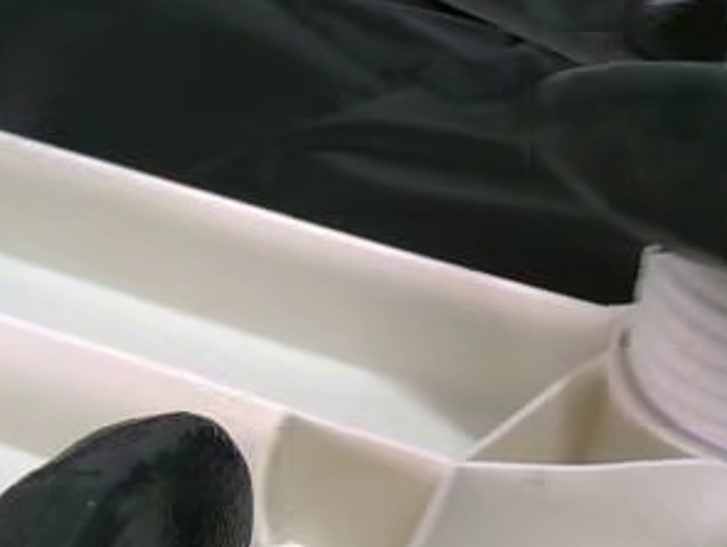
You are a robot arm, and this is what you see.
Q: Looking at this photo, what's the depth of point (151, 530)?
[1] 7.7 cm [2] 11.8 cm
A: 1
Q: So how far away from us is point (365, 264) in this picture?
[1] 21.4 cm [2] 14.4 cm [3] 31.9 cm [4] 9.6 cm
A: 1
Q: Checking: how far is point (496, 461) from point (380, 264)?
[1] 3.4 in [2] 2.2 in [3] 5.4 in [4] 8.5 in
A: 2
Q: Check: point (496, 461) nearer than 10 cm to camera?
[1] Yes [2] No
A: 2
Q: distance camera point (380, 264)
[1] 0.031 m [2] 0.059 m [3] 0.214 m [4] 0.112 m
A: 3
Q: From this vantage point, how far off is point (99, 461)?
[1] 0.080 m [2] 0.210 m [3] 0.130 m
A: 1
